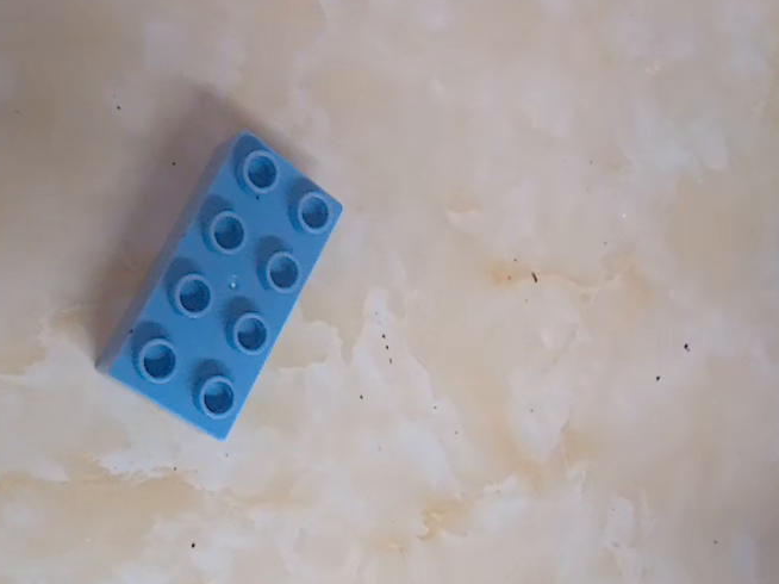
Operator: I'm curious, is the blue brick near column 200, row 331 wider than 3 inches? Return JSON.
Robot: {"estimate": false}
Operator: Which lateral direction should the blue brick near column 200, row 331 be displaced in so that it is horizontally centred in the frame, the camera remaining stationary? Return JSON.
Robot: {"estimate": "right"}
